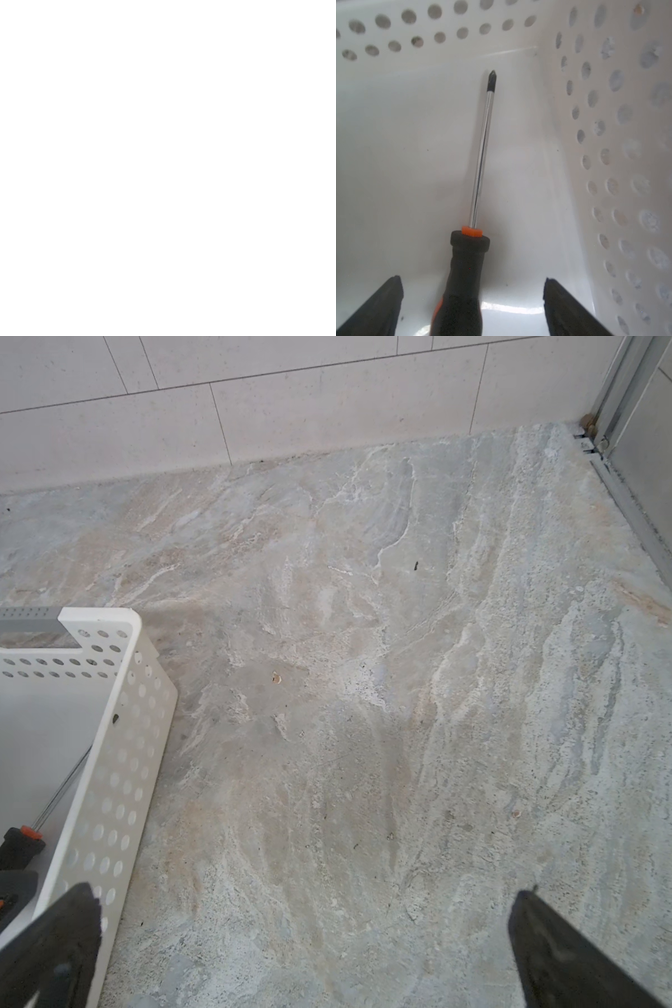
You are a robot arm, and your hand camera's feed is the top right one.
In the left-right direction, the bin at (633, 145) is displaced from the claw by 70 millimeters to the right.
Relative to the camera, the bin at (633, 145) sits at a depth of 84 millimeters.
